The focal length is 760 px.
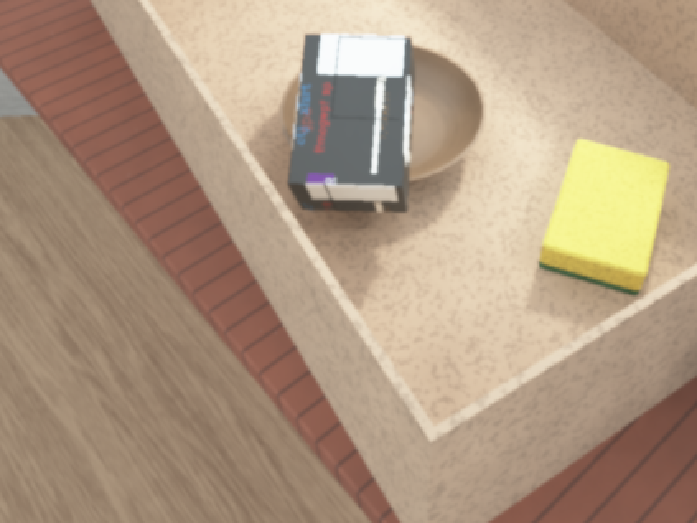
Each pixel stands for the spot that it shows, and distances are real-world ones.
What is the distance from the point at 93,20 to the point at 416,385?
0.481 meters

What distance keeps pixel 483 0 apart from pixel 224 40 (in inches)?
9.89

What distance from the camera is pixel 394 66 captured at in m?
0.517

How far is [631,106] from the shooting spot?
2.050 feet

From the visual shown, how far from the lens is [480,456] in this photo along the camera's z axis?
34.2 centimetres

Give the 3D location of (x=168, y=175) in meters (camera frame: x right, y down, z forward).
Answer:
(-0.138, -0.068, 0.616)

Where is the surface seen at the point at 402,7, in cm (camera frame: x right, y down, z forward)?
(5.2, -24.7, 72.3)

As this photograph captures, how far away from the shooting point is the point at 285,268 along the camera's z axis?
418 millimetres

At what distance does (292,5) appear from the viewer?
28.83 inches

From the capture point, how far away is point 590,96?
63.5cm

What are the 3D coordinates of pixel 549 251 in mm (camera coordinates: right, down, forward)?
(139, -6, 515)

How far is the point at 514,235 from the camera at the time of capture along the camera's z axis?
0.554 metres

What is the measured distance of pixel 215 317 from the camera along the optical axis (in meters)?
0.538

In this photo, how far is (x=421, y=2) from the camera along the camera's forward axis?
726mm
